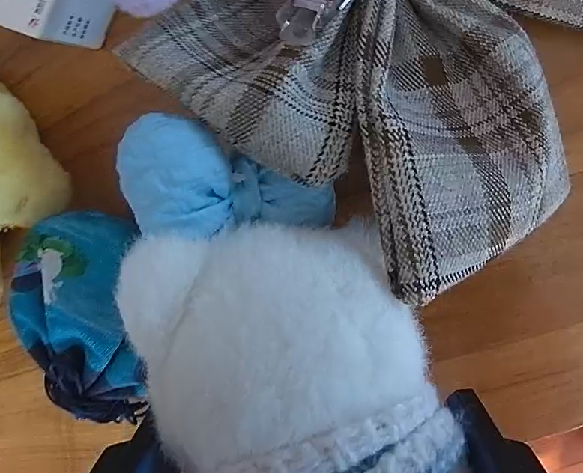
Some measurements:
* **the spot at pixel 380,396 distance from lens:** 8.4 cm
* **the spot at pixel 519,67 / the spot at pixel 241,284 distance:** 8.1 cm
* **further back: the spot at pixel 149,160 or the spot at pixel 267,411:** the spot at pixel 149,160
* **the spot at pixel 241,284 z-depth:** 9.5 cm
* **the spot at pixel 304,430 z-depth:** 8.0 cm
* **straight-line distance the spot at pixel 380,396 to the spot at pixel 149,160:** 7.4 cm
